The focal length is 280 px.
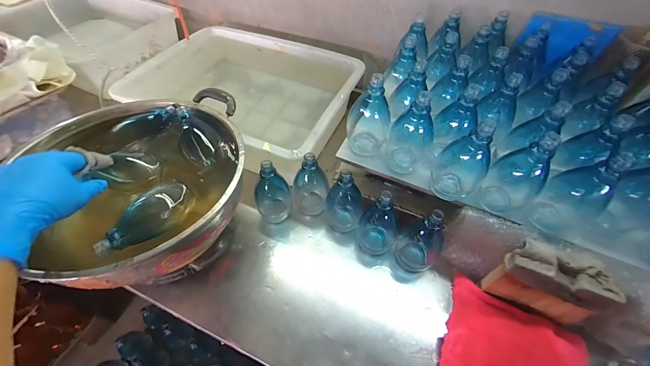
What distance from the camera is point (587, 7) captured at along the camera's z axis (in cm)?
52.9

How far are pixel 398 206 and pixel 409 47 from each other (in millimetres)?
288

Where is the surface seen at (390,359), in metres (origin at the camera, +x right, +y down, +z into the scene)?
(0.100, 0.269, 0.425)

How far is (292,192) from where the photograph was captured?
1.838ft

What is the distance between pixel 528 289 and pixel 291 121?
22.77 inches

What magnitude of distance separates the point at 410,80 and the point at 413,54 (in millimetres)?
78

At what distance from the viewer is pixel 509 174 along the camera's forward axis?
1.500ft

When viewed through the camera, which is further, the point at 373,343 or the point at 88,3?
the point at 88,3

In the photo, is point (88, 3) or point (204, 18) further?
point (88, 3)

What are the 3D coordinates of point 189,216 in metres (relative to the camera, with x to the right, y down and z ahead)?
(-0.214, 0.052, 0.440)

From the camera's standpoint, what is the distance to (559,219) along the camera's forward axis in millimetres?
453

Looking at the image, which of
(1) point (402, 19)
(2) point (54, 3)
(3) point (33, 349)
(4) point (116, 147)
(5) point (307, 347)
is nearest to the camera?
(5) point (307, 347)

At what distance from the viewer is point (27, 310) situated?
74.2 cm

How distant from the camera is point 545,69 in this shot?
21.77 inches

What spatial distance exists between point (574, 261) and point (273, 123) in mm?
631

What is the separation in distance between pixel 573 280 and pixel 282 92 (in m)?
0.71

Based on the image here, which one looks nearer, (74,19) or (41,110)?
(41,110)

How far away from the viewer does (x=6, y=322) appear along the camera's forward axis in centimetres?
23.7

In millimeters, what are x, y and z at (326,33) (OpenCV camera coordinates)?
(3, -421, 783)

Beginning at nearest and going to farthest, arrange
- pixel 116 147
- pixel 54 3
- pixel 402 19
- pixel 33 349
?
pixel 116 147, pixel 402 19, pixel 33 349, pixel 54 3

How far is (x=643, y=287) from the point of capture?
0.39 m

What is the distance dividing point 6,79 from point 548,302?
1.08 metres

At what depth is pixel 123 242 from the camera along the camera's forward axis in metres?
0.37
